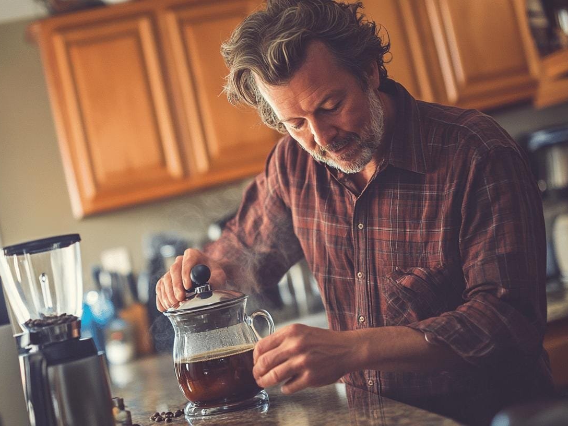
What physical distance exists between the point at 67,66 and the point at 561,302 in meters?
2.19

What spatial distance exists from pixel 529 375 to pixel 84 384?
79cm

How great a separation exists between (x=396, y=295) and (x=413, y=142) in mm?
302

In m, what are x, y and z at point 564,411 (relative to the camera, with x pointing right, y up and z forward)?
(0.24, -0.17, 0.59)

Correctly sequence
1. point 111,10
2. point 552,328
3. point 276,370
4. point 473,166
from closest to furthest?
point 276,370
point 473,166
point 552,328
point 111,10

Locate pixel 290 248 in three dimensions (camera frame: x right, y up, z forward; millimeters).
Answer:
(14, -85, 1662)

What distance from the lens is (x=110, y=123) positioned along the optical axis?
3001 millimetres

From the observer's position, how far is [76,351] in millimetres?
1091

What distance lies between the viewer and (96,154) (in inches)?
118

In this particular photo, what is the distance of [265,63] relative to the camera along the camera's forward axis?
1.32m

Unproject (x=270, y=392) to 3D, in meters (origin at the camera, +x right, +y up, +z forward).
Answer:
(-0.03, -0.36, 1.37)

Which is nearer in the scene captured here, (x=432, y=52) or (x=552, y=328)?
(x=552, y=328)

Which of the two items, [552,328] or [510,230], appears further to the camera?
[552,328]

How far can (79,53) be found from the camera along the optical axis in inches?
118

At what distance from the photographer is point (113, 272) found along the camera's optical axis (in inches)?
127

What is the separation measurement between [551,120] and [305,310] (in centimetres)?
161

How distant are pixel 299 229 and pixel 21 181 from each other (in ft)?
7.02

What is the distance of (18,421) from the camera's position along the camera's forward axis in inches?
42.7

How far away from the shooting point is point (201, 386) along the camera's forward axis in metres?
1.20

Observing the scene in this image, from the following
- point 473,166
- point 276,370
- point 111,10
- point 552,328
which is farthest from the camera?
point 111,10

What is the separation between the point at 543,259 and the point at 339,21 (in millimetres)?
593

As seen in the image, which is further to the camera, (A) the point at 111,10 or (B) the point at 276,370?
(A) the point at 111,10

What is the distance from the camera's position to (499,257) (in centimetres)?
116
